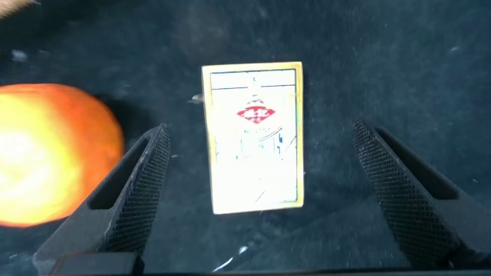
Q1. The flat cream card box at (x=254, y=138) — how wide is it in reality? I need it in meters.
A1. Around 0.061 meters.

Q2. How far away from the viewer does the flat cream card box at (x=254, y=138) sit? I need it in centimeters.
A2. Around 16.0 centimeters.

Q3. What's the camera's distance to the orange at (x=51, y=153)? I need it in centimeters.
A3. Around 10.7 centimeters.

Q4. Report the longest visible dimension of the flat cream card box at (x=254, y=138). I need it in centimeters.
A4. Around 9.7 centimeters.

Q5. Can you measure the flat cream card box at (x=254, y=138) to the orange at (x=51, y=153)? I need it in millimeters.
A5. Around 106 millimeters.

